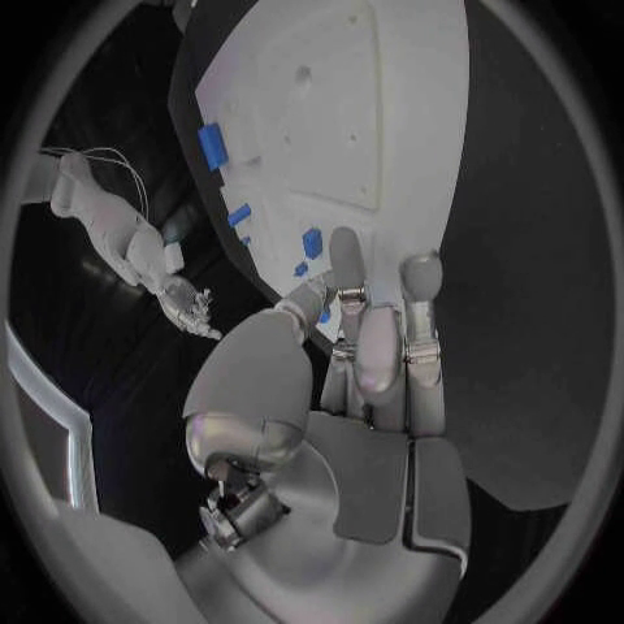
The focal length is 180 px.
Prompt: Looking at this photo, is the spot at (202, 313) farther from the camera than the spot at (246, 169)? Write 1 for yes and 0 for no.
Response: 1

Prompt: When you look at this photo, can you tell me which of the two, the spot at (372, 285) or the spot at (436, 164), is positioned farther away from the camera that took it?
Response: spot at (372, 285)

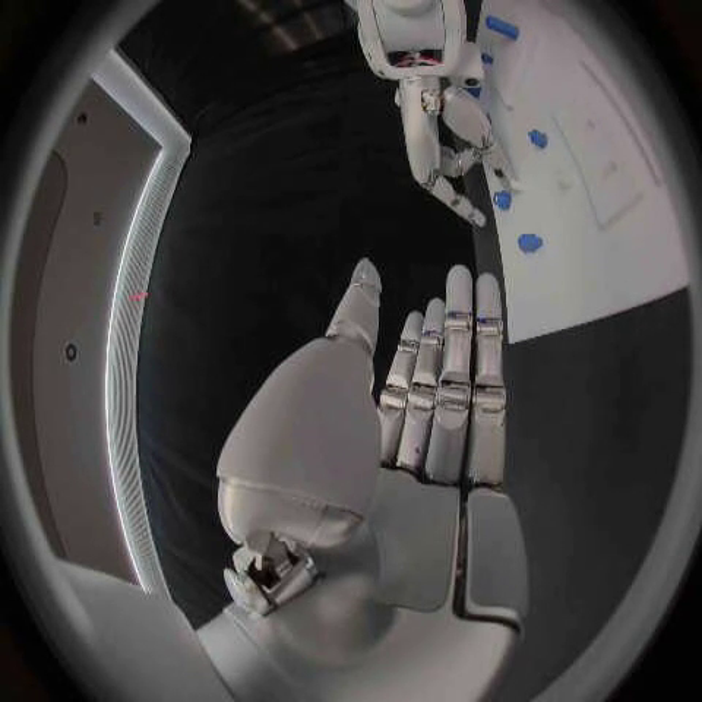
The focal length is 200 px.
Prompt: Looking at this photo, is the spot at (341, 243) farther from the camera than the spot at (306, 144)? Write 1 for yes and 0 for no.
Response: 0

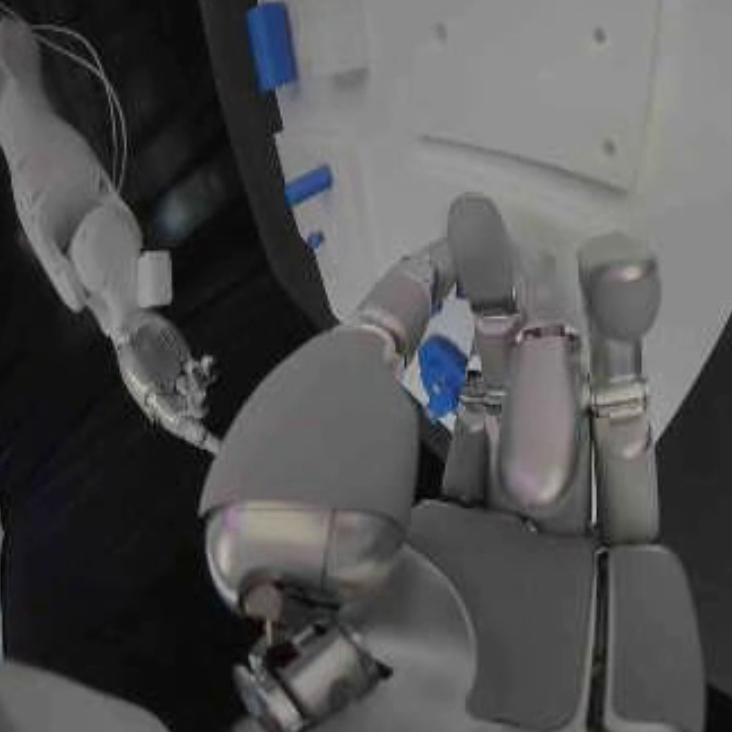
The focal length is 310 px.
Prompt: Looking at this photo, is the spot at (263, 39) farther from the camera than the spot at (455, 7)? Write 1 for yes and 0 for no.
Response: 1

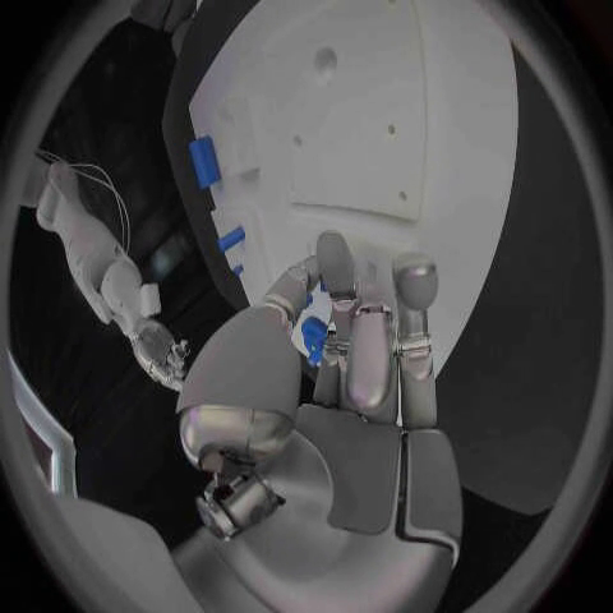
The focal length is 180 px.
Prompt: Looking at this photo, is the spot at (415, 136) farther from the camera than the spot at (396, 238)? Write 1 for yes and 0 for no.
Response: 0

